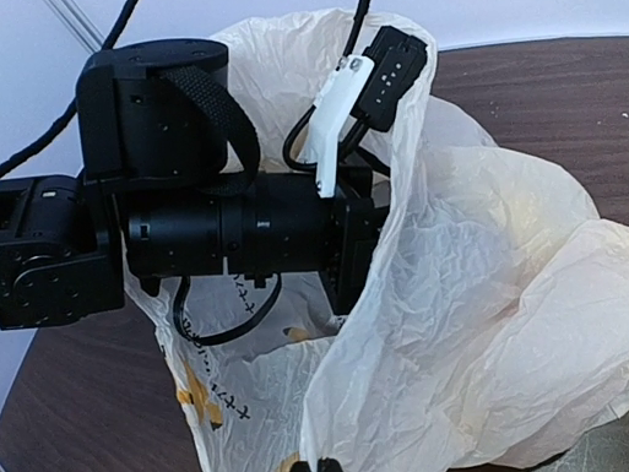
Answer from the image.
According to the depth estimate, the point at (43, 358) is 50.7 cm from the camera.
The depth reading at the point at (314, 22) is 23.3 cm.
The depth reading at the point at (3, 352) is 54.7 cm.
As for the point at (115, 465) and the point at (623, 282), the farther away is the point at (115, 465).
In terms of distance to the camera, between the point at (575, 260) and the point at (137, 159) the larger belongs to the point at (575, 260).
